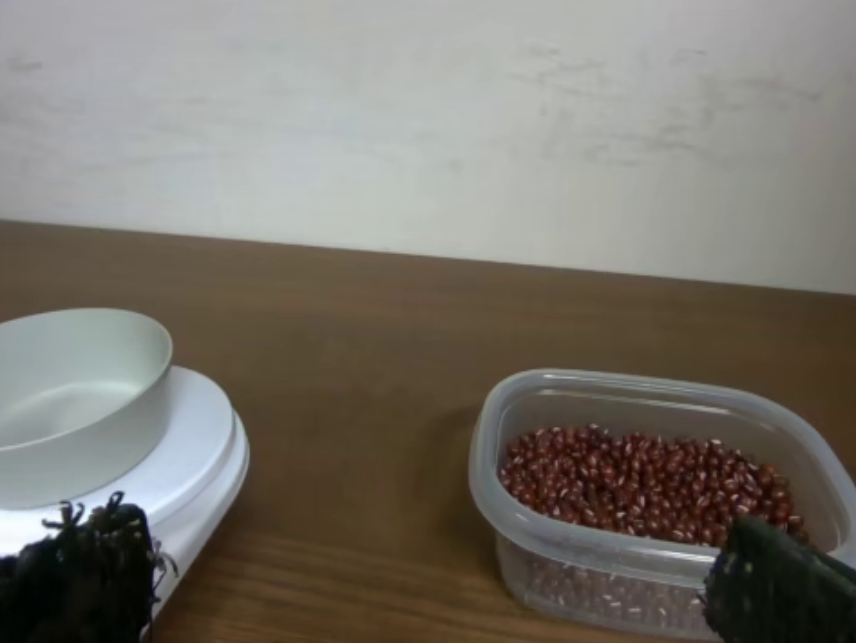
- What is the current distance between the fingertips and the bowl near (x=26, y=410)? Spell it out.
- Thirty-two centimetres.
